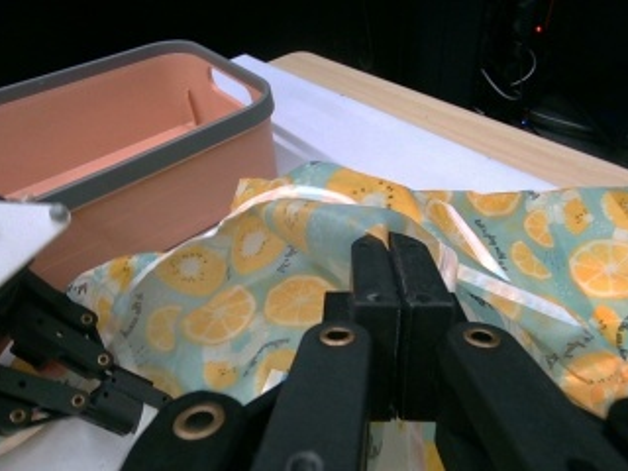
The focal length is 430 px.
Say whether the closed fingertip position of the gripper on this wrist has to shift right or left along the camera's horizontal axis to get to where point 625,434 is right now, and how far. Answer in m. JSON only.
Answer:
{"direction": "right", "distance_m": 0.022}

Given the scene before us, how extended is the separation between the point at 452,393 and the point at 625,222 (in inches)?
11.66

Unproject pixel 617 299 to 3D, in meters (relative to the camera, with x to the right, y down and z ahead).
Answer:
(0.190, 0.040, 0.254)

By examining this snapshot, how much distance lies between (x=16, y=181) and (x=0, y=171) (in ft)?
0.050

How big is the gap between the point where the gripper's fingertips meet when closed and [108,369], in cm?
16.3

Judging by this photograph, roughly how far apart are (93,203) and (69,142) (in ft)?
0.633

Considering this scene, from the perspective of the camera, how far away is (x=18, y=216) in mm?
157

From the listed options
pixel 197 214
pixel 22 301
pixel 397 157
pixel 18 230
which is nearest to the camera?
pixel 18 230

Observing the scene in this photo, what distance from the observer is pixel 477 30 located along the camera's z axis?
4.258ft

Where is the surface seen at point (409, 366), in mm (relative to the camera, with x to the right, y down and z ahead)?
(18, 24, 78)

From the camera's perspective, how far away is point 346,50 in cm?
143.4

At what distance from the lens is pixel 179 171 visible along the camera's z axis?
0.960ft

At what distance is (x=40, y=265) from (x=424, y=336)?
0.878 feet

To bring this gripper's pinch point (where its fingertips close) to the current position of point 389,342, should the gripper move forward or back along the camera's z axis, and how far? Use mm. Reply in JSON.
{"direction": "back", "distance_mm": 33}

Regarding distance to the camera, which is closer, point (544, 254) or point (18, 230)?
point (18, 230)

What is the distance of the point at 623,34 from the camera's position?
4.143 feet

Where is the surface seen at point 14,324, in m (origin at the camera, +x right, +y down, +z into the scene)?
(-0.134, 0.040, 0.198)

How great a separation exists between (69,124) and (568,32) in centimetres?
170.6

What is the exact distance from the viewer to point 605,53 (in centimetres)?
134.7

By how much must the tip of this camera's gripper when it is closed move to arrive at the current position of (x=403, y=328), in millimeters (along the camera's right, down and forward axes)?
(1, 9, -33)

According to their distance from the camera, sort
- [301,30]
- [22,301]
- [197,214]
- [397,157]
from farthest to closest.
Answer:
[301,30]
[397,157]
[197,214]
[22,301]

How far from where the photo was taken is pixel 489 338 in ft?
0.227

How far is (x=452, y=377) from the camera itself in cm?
6.5

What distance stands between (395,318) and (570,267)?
0.255 meters

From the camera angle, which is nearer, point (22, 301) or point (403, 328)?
point (403, 328)

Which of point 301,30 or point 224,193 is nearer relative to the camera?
point 224,193

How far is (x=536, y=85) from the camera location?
1.630 m
